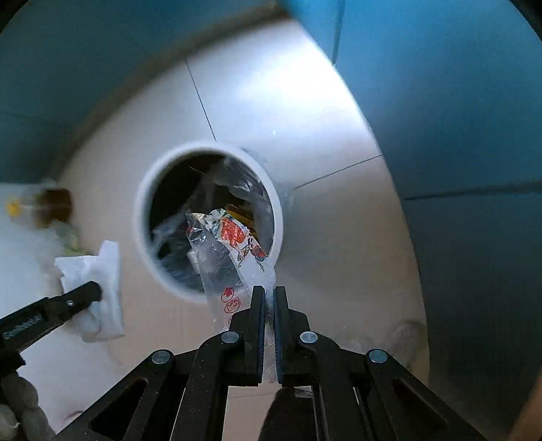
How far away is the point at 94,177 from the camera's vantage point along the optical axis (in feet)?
2.134

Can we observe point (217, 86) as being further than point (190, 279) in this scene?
Yes

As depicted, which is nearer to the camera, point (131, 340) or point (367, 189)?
point (367, 189)

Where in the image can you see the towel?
[100,279]

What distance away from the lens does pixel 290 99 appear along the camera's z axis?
0.529m

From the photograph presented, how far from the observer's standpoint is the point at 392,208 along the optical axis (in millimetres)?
497

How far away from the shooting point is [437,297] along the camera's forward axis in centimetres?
36.9

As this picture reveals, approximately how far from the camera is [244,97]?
54.8 centimetres

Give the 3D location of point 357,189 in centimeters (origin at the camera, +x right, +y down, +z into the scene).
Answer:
(21.1, -7.6, 51.1)

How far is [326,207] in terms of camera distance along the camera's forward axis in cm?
52.5

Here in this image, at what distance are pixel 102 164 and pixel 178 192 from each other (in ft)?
1.837

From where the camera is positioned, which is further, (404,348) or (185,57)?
(185,57)

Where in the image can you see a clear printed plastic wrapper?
[230,250]

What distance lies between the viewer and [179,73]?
57.9cm

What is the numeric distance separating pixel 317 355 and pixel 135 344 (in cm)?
90.0

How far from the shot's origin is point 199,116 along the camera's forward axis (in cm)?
57.1

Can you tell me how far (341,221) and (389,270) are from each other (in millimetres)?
182

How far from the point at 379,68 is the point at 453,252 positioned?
0.329 m

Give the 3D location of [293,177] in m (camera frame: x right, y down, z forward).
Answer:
(0.054, -0.104, 0.535)

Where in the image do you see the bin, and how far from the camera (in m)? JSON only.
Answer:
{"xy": [143, 206], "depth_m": 0.315}
